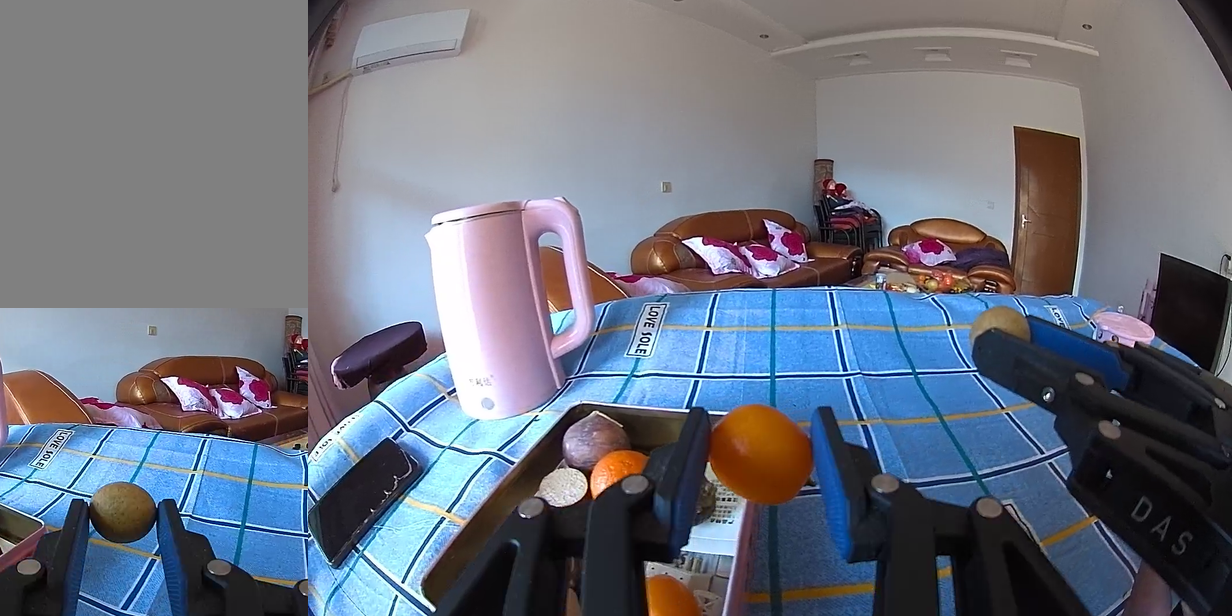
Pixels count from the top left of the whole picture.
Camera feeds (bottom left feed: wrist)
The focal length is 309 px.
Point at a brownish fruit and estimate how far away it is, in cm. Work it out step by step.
Position in the image: (123, 518)
Opposite edges: (122, 481), (122, 543)
Size in pixels = 543 − 481 = 62 px
Real size ≈ 2.4 cm
Depth = focal length × real size / size in pixels = 309 × 2.4 / 62 = 12.0 cm
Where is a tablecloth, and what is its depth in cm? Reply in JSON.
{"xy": [291, 534], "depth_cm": 28.9}
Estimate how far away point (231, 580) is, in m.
0.070
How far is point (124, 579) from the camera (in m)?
0.251
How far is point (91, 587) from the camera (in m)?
0.240
